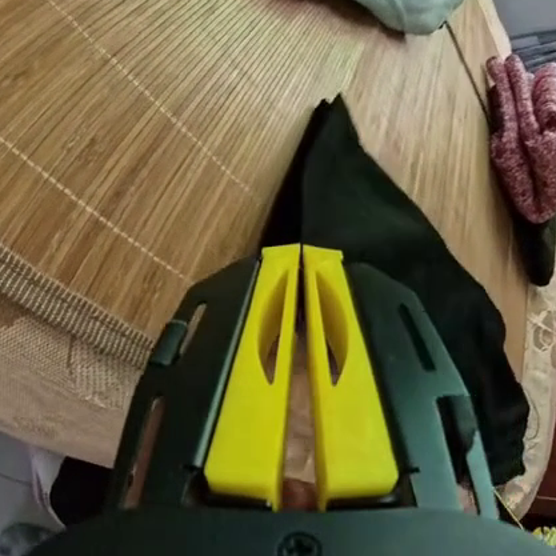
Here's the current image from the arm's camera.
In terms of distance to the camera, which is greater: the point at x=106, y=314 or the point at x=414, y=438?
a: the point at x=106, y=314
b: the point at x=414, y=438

a

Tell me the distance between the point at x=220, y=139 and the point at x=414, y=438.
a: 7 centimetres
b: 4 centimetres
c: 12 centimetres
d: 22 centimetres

d

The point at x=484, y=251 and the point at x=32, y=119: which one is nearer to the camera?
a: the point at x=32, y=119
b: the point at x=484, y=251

a

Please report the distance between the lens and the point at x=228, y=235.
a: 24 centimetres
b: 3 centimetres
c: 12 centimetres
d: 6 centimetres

a

